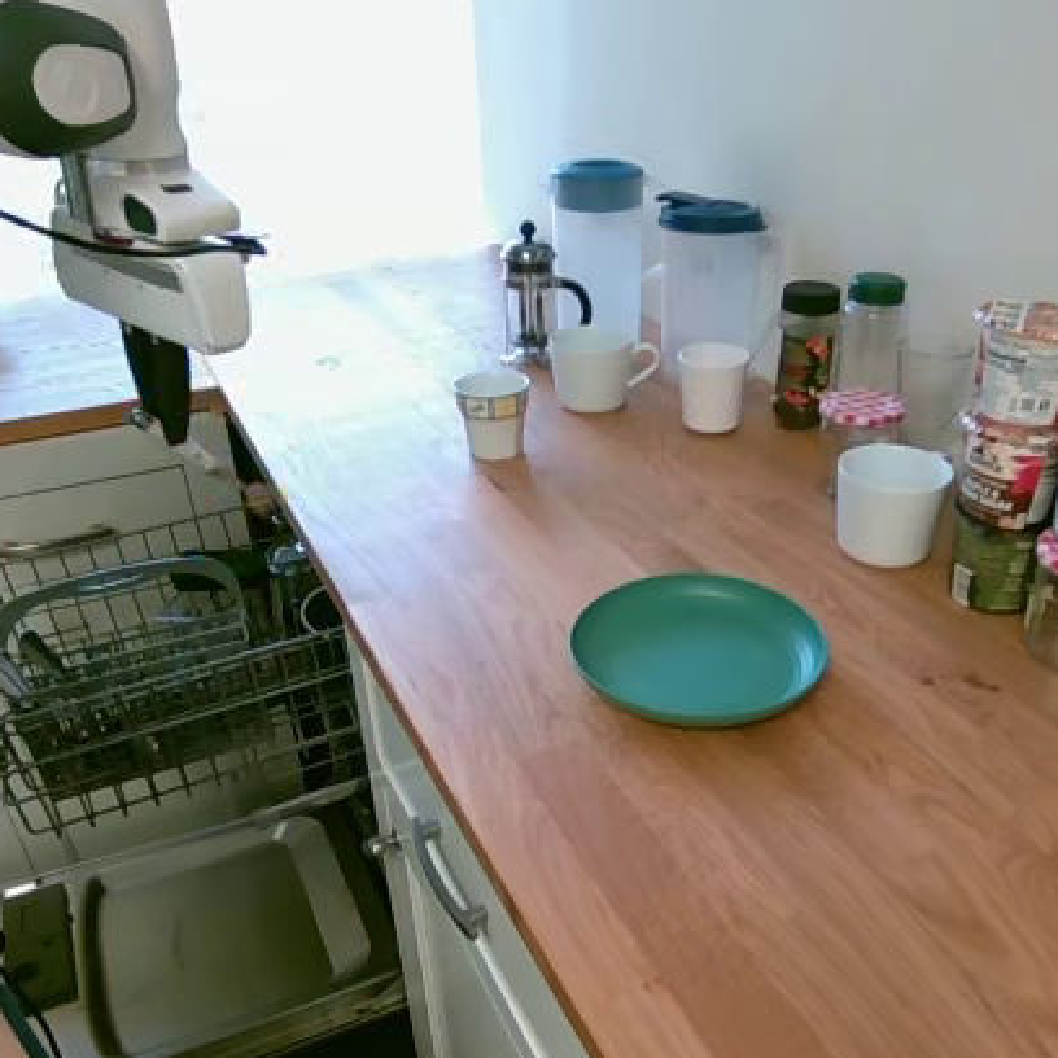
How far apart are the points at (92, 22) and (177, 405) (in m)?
0.278
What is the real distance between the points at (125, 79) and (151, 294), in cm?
14.7
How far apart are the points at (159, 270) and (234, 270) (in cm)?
5.8
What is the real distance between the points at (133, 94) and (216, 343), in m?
0.162
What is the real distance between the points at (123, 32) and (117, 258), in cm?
16.0
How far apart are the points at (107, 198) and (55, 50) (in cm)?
10.9
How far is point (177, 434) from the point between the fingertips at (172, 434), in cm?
1.2
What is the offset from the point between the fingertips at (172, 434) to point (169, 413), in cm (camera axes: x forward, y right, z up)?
-2.6, 0.9, 1.2
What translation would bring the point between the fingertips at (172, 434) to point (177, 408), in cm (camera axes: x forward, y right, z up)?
-2.2, 1.4, 1.7
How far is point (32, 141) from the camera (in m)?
0.614
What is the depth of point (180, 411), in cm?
82.0
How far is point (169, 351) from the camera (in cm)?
78.3
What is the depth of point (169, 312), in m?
0.739
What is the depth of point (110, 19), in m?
0.641
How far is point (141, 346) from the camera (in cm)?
79.2
